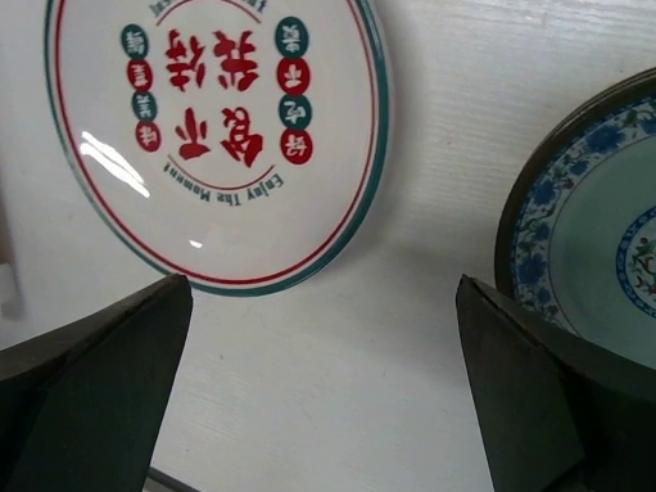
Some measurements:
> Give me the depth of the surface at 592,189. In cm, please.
Looks like 19.4 cm.
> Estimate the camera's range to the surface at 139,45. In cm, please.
Somewhere near 26.3 cm.
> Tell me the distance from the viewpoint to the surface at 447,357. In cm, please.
The camera is 26.0 cm from the surface at 447,357.
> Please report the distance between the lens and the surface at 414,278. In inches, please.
Its depth is about 10.0 in.
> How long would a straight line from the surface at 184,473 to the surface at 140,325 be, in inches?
My estimate is 13.0 in.
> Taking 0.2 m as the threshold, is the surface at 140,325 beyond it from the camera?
nope
